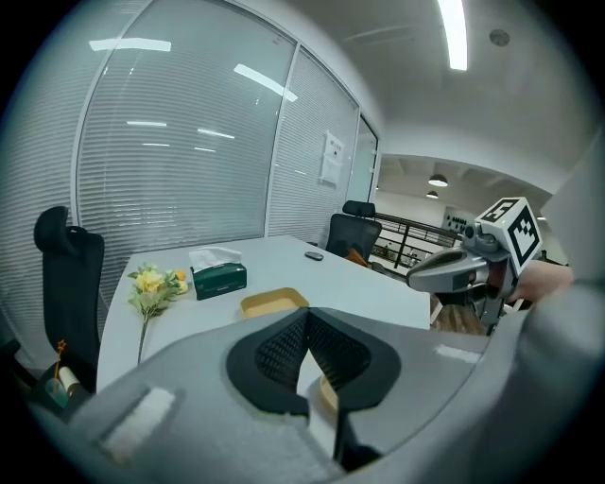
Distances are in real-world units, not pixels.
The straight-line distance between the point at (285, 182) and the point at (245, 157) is 34 cm.
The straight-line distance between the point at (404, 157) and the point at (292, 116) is 223 cm.
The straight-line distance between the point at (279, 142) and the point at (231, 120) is 34 cm.
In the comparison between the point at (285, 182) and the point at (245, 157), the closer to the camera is the point at (245, 157).
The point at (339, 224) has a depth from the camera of 140 cm.
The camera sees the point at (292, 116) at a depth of 84 cm.
